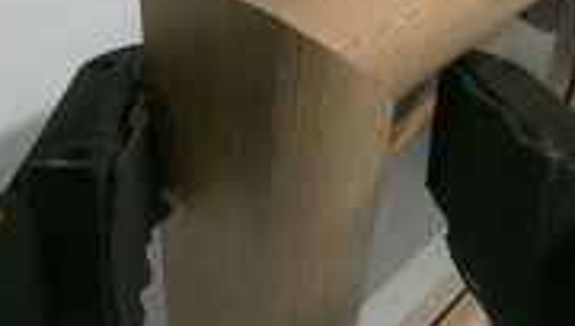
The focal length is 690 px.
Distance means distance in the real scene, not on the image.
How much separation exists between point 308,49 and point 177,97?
0.95 inches

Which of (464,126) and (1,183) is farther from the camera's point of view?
(1,183)

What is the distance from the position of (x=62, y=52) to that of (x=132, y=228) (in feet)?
0.434

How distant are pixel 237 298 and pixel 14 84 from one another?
12.6 centimetres

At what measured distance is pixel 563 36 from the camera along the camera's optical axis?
0.129m

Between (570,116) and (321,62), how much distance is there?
0.032m

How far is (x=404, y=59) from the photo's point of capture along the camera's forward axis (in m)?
0.076

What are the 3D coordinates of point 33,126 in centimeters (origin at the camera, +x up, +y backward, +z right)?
(1.0, -18.3, -6.9)

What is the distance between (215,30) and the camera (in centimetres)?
7.6

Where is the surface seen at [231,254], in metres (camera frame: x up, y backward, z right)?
(-0.011, -0.088, -0.007)

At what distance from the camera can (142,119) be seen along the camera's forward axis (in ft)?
0.278

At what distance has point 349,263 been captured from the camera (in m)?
0.085

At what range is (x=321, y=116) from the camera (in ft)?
0.234

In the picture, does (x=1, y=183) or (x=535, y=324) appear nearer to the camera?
(x=535, y=324)

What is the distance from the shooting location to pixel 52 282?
0.244ft

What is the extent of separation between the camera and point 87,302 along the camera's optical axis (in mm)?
76

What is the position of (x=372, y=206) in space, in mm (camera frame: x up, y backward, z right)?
(-5, -83, 10)

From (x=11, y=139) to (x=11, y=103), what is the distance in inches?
0.44

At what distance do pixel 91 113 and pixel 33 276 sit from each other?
0.081 feet

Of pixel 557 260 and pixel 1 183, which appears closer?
pixel 557 260

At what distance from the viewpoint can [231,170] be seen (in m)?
0.082
